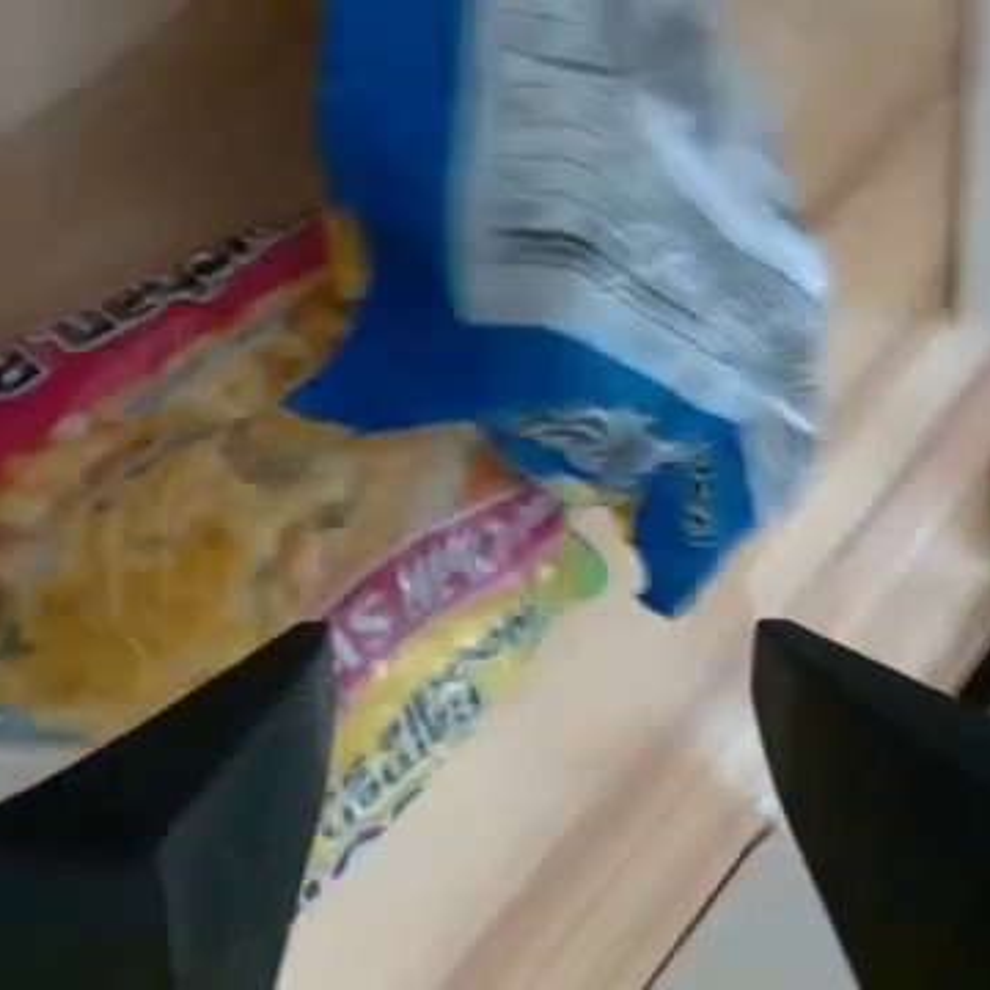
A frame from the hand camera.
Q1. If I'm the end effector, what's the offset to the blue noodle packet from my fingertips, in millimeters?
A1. 6 mm right; 37 mm up; 23 mm forward

